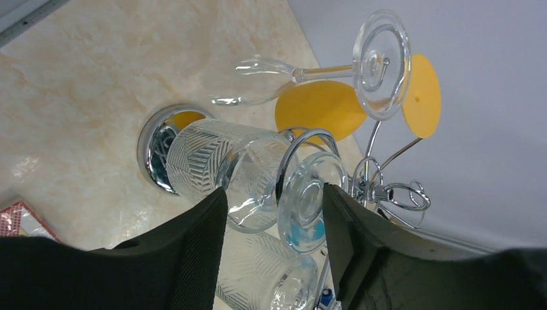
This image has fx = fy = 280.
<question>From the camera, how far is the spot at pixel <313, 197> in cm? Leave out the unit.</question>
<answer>14.9</answer>
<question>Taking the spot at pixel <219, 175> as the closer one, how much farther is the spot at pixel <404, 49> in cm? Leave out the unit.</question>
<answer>3.4</answer>
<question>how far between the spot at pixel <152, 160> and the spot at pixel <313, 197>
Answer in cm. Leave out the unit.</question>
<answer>32.6</answer>
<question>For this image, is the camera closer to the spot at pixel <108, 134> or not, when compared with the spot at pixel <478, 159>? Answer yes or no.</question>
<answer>yes</answer>
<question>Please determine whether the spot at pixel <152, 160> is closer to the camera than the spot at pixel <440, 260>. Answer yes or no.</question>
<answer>no</answer>
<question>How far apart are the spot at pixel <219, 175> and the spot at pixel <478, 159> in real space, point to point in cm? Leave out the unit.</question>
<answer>71.9</answer>
